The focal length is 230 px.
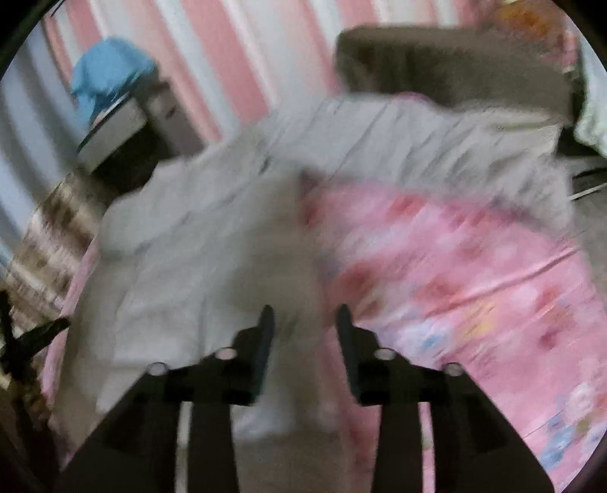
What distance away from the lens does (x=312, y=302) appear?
143 mm

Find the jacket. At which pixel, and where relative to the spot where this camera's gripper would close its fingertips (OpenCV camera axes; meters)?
[213, 242], offset (-0.089, -0.042, 0.081)

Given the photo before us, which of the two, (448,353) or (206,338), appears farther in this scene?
(206,338)

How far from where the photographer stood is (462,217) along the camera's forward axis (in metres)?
0.169

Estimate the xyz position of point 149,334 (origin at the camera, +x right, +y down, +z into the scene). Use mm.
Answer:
(-139, 77, 164)

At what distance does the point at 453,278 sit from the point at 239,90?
95.6cm

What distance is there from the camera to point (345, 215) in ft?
0.719

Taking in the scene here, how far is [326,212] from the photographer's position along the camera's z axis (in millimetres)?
230

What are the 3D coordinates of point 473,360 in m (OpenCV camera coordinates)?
(0.104, 0.069, 0.104)

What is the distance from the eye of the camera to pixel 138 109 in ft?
1.521

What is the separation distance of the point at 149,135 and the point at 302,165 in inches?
23.84

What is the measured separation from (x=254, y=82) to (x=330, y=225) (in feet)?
2.740

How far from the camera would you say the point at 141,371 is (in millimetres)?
141

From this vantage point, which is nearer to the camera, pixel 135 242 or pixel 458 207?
pixel 458 207

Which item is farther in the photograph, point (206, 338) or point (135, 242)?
point (135, 242)

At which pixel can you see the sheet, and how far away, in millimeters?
(474, 296), 128 millimeters

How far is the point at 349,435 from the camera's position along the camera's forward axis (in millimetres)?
97

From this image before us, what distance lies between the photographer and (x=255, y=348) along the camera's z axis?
8.1 cm

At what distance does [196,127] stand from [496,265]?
107.0 cm
